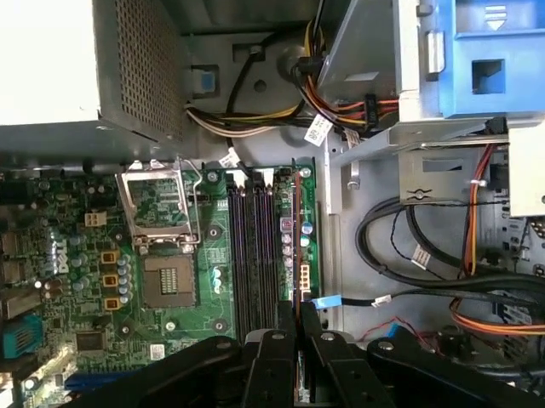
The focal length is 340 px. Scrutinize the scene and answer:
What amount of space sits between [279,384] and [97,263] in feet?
0.758

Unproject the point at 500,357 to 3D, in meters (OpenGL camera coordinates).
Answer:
(0.175, -0.115, -0.256)

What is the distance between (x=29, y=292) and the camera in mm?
259

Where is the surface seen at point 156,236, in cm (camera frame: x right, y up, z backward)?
(-9.0, -2.2, -25.9)

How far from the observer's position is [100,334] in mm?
268

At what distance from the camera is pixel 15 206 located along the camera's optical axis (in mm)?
250

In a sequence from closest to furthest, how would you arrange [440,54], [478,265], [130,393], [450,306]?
[130,393]
[440,54]
[478,265]
[450,306]

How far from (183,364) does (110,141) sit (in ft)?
0.386

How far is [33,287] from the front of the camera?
26.4 cm

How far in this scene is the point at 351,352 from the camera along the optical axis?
0.341 feet

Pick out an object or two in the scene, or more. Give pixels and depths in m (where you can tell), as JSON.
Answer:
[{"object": "ram", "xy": [296, 246]}, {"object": "CPU socket", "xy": [166, 280], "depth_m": 0.265}]

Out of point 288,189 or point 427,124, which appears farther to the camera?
point 288,189

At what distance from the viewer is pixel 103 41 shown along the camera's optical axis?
123 mm

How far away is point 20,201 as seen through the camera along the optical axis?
0.252 meters

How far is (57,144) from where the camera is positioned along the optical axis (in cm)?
16.6

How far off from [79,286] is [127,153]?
4.79 inches

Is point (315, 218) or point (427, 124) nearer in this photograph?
point (427, 124)

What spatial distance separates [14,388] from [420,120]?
0.345m
